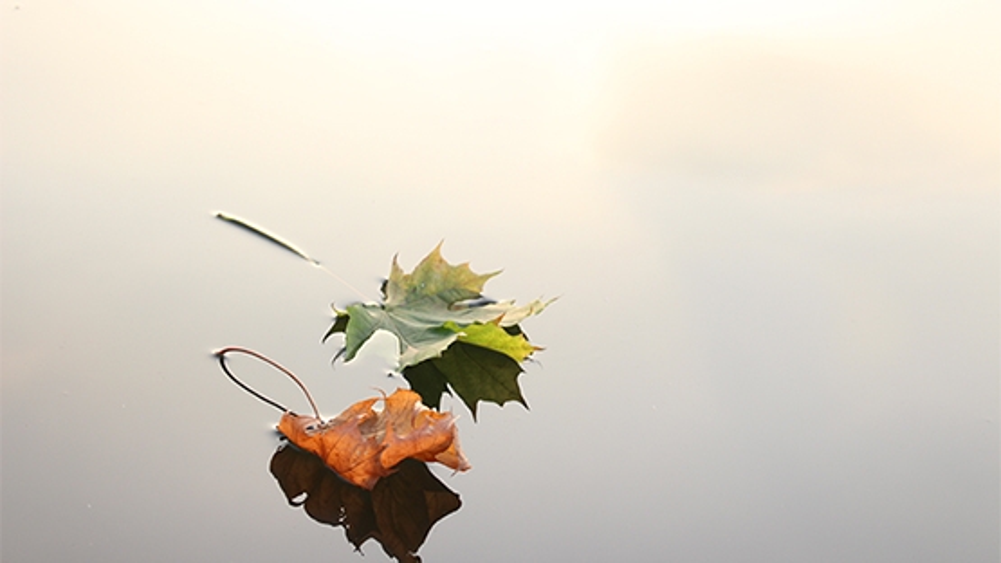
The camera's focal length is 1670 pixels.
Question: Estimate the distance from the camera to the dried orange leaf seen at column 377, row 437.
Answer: approx. 782 millimetres

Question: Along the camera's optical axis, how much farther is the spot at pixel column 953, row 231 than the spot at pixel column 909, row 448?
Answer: approx. 217 millimetres

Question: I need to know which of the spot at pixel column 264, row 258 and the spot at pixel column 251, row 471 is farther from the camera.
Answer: the spot at pixel column 264, row 258

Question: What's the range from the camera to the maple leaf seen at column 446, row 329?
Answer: approx. 873 millimetres

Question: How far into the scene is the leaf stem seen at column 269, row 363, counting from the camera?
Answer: approx. 865 millimetres

